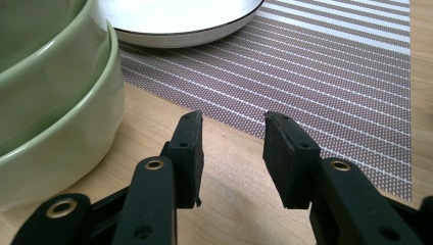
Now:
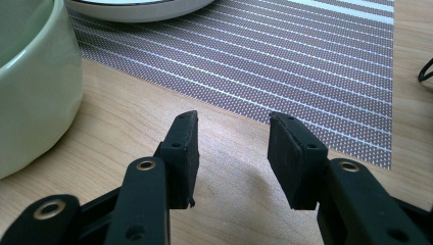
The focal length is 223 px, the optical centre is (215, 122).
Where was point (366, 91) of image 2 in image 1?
[384, 121]
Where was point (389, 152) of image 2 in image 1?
[408, 183]
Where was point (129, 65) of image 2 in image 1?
[159, 89]
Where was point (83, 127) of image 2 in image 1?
[119, 146]
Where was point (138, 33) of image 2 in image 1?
[169, 57]
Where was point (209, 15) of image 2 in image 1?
[234, 42]
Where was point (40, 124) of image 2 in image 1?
[91, 147]
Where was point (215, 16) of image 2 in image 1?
[239, 43]
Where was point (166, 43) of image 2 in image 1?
[194, 67]
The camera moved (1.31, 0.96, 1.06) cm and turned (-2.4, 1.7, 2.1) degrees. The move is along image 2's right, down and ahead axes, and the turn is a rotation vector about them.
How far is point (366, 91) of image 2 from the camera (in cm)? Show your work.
Same point in image 1: (384, 121)
Lens distortion: small
With the camera's turn undone = (384, 121) rotated by (2.4, -1.7, -2.1) degrees = (374, 106)
Parallax in y = 106 - 91 = 15 px
Pixels from centre = 106 - 122 = -16 px
Depth = (focal length × move down - pixels from centre × move ahead) / parallax = (223 × 0.96 - (-16) × 1.06) / 15 = (214.08 - (-16.96)) / 15 = 231.04 / 15 = 15.4 cm
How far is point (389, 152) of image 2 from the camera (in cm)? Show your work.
Same point in image 1: (408, 183)
Lens distortion: small
With the camera's turn undone = (408, 183) rotated by (2.4, -1.7, -2.1) degrees = (397, 165)
Parallax in y = 165 - 152 = 13 px
Pixels from centre = 165 - 122 = 43 px
Depth = (focal length × move down - pixels from centre × move ahead) / parallax = (223 × 0.96 - 43 × 1.06) / 13 = (214.08 - 45.58) / 13 = 168.5 / 13 = 13.0 cm
